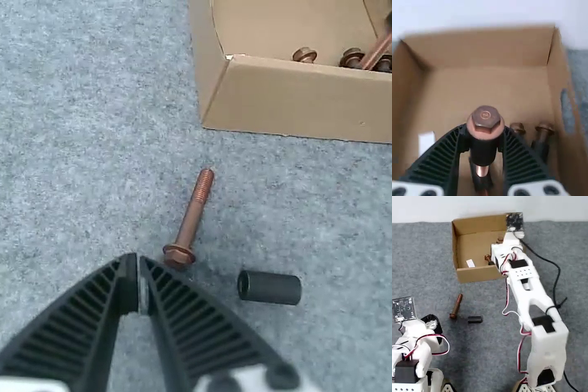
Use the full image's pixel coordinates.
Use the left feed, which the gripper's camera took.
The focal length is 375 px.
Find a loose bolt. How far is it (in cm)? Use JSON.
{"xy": [193, 218], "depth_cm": 23.9}
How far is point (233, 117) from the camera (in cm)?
27.2
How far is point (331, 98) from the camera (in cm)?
25.3
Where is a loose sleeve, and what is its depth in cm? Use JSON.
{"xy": [269, 288], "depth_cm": 22.2}
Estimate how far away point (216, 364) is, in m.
0.082
